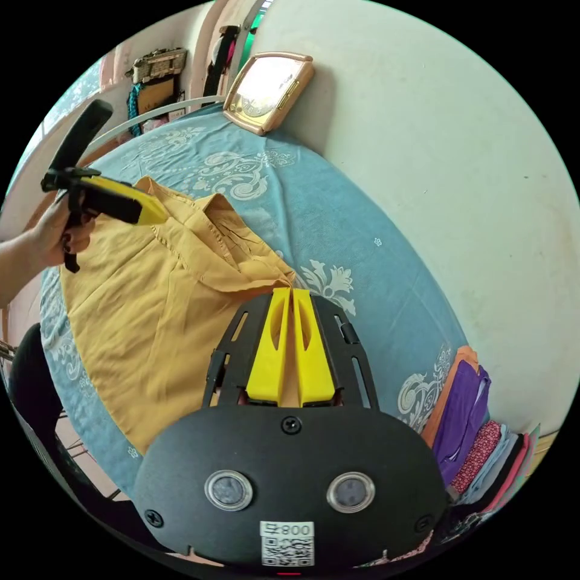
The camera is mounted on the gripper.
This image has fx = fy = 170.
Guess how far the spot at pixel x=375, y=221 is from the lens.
Approximately 361mm.

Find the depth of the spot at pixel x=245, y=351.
Around 73mm.

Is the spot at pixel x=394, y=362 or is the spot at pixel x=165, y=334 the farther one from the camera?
The spot at pixel x=394, y=362 is farther.

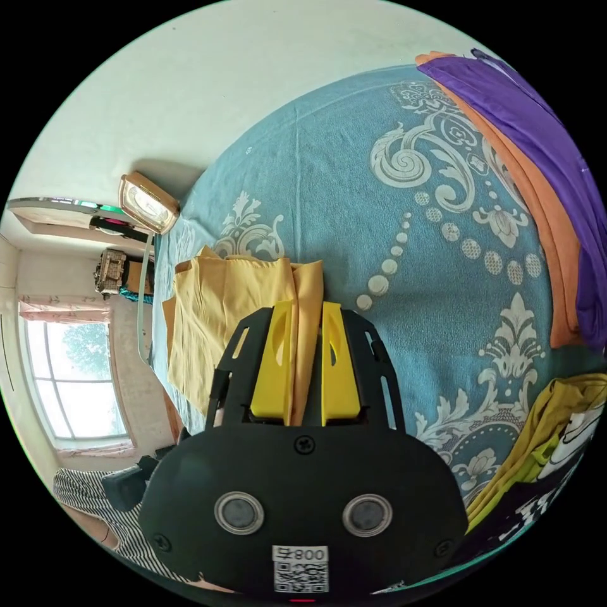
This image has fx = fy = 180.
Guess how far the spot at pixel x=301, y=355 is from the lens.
Approximately 167mm.

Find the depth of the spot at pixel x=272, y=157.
Around 235mm.

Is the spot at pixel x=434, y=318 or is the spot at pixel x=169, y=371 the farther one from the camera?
The spot at pixel x=169, y=371 is farther.

